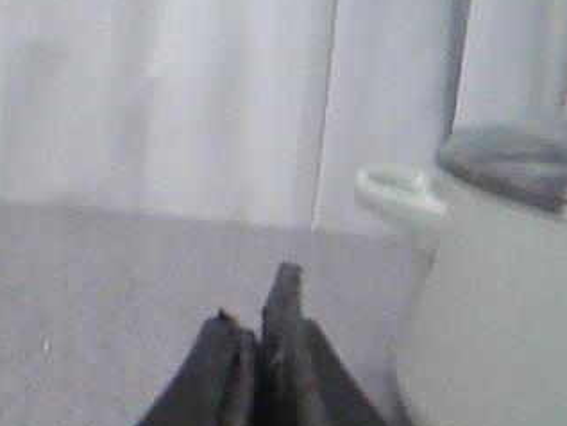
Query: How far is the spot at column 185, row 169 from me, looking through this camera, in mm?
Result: 798
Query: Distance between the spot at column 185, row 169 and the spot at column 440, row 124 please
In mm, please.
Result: 236
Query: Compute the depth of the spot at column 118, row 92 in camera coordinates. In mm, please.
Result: 774
